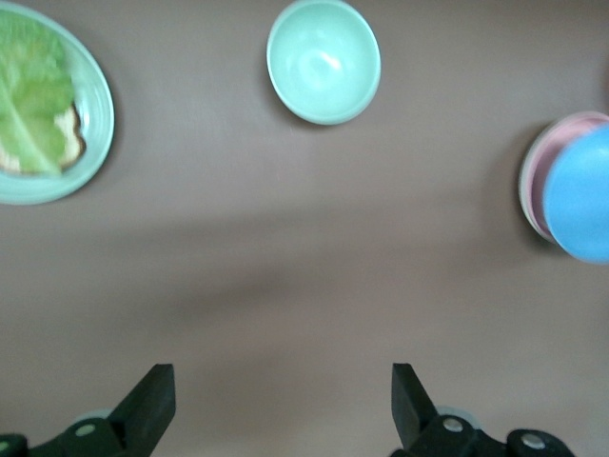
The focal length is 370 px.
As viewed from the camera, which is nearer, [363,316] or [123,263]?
[123,263]

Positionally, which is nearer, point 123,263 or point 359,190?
point 123,263

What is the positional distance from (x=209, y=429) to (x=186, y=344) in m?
0.14

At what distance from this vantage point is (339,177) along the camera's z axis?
502 millimetres

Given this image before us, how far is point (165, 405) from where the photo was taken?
5.55 inches

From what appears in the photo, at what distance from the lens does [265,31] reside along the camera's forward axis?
447mm

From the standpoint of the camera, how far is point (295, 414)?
55.2 cm

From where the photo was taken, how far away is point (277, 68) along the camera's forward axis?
426 mm

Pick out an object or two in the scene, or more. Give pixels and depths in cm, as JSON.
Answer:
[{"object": "blue plate", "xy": [582, 196], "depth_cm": 49.3}, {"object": "green bowl", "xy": [324, 59], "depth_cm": 45.6}, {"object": "pink plate", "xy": [542, 171], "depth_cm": 54.1}]

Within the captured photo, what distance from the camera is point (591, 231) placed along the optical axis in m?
0.50

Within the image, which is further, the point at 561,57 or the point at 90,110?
the point at 561,57

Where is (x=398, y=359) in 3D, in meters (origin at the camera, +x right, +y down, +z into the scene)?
(0.142, 0.199, 0.577)

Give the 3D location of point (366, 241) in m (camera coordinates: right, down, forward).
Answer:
(0.085, 0.013, 0.528)

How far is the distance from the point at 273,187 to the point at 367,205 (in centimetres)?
13.5

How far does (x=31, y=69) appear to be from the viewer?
373 millimetres

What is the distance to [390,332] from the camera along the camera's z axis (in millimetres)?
565

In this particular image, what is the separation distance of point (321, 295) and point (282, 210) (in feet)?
0.44

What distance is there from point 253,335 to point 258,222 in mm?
160
